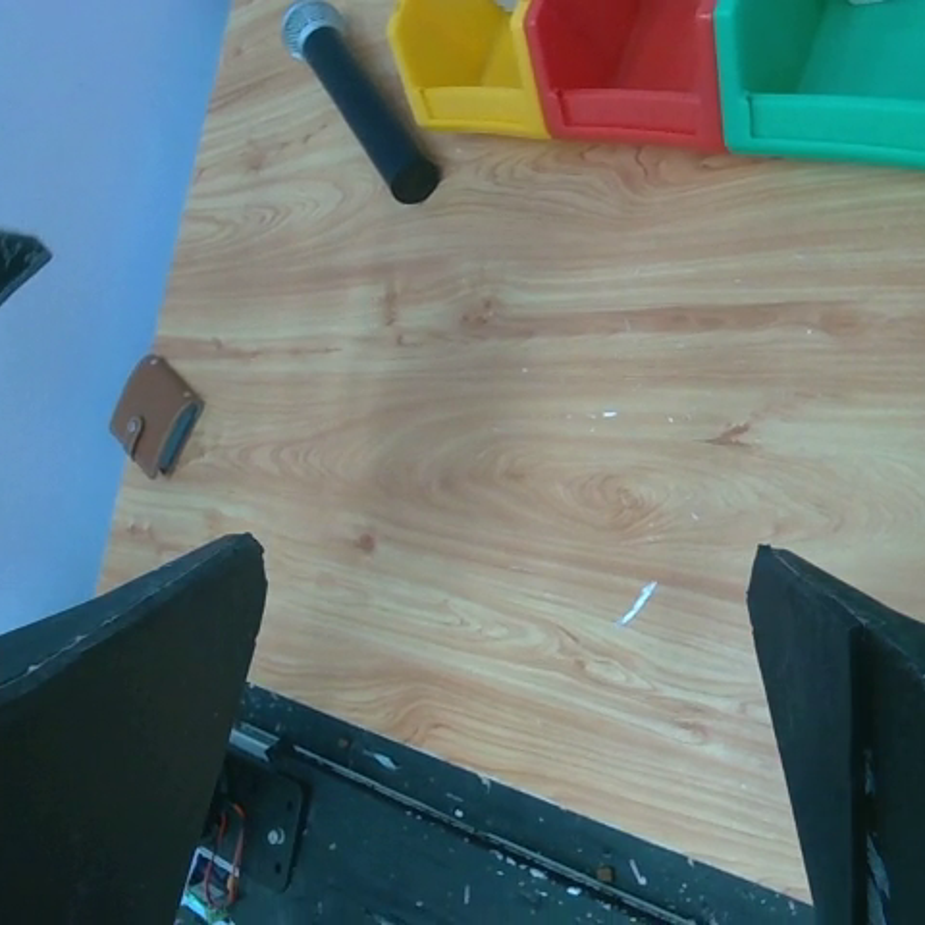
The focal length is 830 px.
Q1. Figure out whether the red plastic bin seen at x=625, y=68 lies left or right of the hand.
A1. Right, no doubt.

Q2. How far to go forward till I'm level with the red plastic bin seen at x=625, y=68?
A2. Approximately 16.3 inches.

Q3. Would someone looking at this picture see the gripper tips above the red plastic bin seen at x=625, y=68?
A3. No.

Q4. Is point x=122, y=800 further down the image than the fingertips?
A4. Yes.

